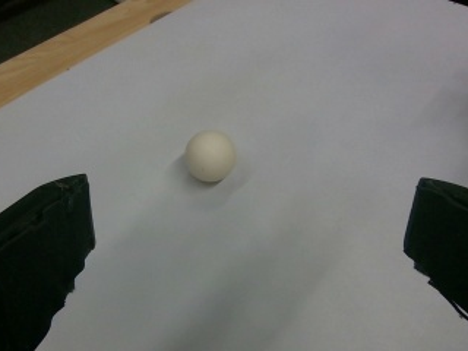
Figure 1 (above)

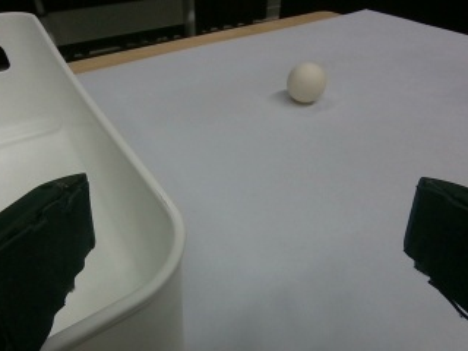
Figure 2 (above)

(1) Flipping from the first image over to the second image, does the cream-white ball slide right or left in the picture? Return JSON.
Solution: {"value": "right"}
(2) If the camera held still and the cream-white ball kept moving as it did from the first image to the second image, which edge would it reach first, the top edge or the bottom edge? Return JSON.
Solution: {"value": "the top edge"}
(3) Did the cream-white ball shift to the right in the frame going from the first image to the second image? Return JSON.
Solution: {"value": "yes"}
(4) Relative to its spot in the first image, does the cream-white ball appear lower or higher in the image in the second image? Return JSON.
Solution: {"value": "higher"}
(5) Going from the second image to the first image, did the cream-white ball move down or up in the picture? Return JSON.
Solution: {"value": "down"}
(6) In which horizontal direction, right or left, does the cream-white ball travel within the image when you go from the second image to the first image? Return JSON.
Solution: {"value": "left"}
